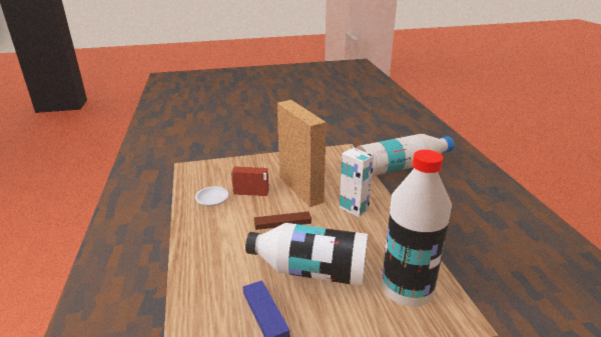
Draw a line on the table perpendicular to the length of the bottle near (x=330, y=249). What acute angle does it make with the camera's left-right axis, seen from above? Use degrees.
78°

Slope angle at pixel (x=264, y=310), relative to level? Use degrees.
0°

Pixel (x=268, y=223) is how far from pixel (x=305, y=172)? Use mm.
103 millimeters

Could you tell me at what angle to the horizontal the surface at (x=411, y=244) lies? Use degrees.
90°

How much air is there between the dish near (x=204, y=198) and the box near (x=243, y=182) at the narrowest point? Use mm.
9 millimeters

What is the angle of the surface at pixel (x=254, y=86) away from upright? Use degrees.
90°

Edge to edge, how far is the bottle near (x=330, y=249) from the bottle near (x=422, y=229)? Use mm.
23 millimeters

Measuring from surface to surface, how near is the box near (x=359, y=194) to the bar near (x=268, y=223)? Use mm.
55 millimeters

